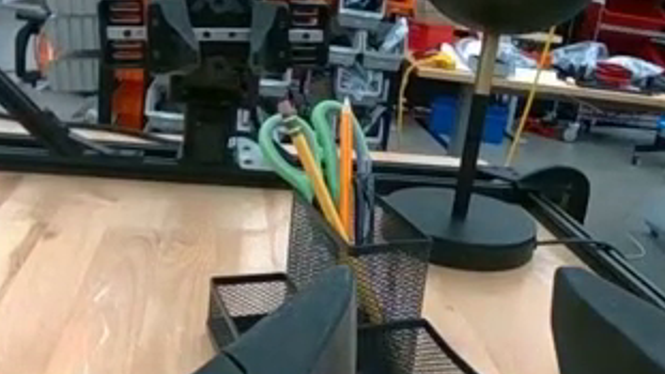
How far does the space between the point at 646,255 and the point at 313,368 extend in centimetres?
318.9

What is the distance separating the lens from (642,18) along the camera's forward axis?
3.539m

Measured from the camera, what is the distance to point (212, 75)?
0.699 m

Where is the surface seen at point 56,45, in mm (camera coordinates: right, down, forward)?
(-1064, -548, 2743)

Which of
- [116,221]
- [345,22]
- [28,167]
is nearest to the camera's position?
[116,221]

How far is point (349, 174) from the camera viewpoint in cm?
43.1

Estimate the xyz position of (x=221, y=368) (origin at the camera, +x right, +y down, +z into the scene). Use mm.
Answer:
(-11, 19, 72)

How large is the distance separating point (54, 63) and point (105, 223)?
2.394m

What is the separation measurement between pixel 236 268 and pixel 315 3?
9.01 inches

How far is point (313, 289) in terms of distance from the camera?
95mm

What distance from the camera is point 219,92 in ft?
2.373

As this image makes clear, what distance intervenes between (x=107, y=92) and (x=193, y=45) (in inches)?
89.85

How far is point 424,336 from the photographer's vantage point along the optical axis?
39.9cm

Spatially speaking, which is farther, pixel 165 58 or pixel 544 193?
pixel 544 193

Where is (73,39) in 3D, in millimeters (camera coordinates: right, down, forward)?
(-991, -569, 2720)

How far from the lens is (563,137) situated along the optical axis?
4854 millimetres

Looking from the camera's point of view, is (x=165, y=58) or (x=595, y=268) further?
(x=595, y=268)

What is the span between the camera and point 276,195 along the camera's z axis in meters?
0.739

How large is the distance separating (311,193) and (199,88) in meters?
0.321

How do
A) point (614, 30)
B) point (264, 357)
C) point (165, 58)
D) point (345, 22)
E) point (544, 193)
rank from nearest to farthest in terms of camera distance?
point (264, 357) < point (165, 58) < point (544, 193) < point (345, 22) < point (614, 30)

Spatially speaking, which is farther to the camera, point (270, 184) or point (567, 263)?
point (270, 184)

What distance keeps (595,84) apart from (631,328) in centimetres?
270.9

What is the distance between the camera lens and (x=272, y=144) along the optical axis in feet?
1.484
